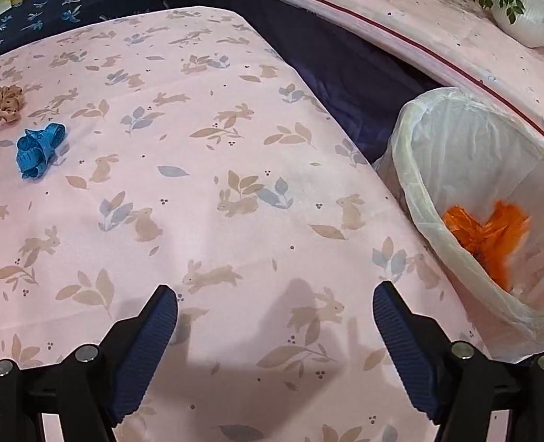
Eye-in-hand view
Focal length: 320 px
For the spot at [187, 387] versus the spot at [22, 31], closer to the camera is the spot at [187, 387].
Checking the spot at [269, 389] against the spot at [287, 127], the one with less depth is the spot at [269, 389].
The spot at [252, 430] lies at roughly 122 millimetres from the camera.
